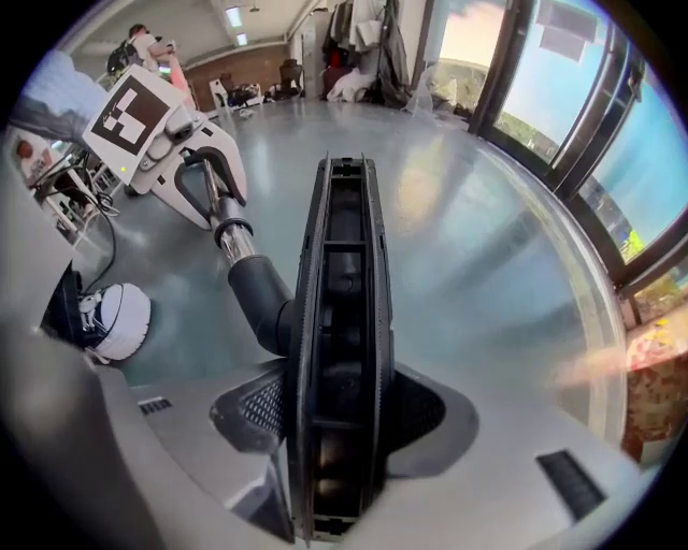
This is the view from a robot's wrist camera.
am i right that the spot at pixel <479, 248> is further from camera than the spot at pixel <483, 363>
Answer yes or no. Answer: Yes.
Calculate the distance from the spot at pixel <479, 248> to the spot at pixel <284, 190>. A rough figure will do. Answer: 34cm.
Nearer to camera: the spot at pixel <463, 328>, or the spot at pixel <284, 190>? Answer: The spot at pixel <463, 328>.
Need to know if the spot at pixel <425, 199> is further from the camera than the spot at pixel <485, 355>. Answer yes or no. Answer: Yes.
